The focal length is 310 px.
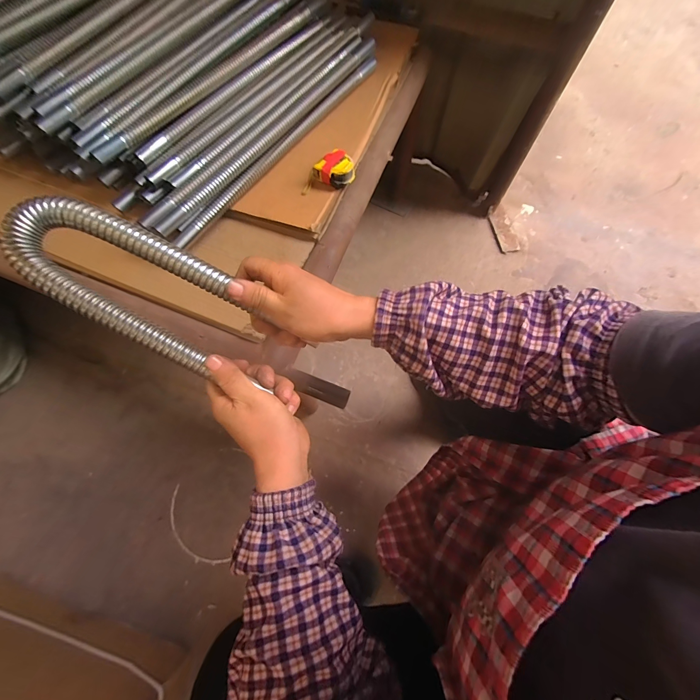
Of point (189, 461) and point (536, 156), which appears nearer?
point (189, 461)

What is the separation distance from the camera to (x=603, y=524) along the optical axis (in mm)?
168

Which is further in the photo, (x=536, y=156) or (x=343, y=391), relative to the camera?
(x=536, y=156)

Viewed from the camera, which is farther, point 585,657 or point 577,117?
point 577,117

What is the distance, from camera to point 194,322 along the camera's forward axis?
1.648 ft

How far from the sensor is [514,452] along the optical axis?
1.206 ft

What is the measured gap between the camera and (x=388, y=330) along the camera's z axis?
29.0cm

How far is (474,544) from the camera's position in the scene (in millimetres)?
359

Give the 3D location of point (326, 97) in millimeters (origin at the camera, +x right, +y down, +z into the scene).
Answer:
(-46, -504, 617)

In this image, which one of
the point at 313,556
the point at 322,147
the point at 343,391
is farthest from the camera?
the point at 322,147

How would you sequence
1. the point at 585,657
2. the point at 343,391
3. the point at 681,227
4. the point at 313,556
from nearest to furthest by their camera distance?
1. the point at 585,657
2. the point at 313,556
3. the point at 343,391
4. the point at 681,227

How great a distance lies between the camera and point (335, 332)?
0.287 metres

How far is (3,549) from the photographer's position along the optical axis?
2.406 feet

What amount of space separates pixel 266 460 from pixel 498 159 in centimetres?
108.0

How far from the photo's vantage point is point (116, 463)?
811 millimetres

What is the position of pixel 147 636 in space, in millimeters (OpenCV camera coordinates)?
(-436, 618, 668)

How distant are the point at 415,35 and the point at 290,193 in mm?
523

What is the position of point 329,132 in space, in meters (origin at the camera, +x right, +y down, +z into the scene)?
(-0.040, -0.429, 0.610)

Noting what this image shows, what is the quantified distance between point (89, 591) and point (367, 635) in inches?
30.62

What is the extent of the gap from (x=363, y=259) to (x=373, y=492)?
67.6 cm

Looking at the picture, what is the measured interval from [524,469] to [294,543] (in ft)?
0.887

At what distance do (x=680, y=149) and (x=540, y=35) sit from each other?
91.6cm

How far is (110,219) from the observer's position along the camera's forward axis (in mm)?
269
